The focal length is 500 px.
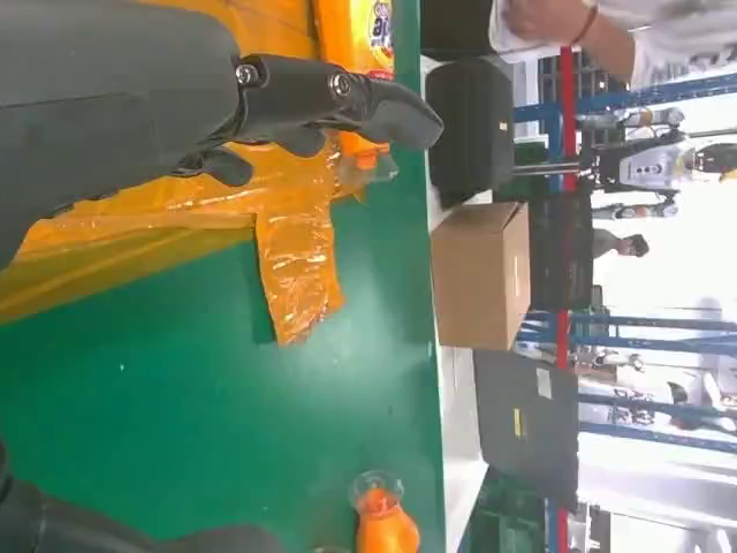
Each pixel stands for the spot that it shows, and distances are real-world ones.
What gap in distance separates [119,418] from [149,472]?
4.7 centimetres

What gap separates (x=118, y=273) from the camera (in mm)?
290

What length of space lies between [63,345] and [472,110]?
0.69m

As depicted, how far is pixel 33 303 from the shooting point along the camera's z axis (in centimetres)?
24.5

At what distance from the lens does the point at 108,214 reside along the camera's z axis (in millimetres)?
277

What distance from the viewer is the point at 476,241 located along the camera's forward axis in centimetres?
79.2

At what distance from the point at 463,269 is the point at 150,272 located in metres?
0.58

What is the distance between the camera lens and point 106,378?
0.28 m

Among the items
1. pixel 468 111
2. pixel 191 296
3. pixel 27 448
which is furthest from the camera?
pixel 468 111

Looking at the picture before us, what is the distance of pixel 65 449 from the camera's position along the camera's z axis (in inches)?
10.23

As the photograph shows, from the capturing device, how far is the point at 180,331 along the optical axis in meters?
0.34

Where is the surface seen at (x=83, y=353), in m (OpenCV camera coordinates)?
(-0.165, 0.044, 0.271)

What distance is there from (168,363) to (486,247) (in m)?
0.57

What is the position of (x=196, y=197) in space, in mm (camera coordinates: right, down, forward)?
(-121, -56, 338)

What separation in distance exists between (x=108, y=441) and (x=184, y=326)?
0.09 m

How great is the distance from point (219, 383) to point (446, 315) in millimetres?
524

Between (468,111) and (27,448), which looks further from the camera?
(468,111)

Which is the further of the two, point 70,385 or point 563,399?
point 563,399

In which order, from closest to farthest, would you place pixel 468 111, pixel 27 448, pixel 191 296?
pixel 27 448 < pixel 191 296 < pixel 468 111

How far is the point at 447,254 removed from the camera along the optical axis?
812 mm

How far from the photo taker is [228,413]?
1.251 feet

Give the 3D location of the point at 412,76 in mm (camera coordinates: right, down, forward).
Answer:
(63, -294, 732)
